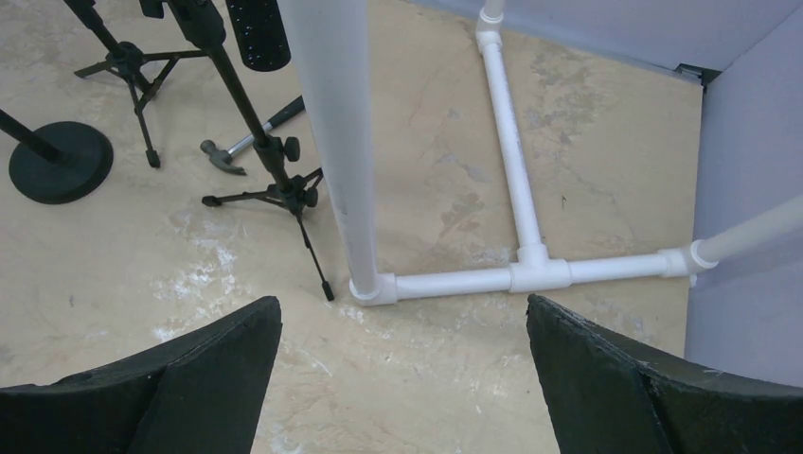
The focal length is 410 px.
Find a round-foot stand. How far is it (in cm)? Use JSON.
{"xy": [57, 182], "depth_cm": 47.9}
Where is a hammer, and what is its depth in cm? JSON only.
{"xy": [222, 156], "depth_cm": 50.2}
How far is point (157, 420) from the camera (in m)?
0.073
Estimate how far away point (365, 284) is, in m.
0.378
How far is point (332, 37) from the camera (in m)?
0.120
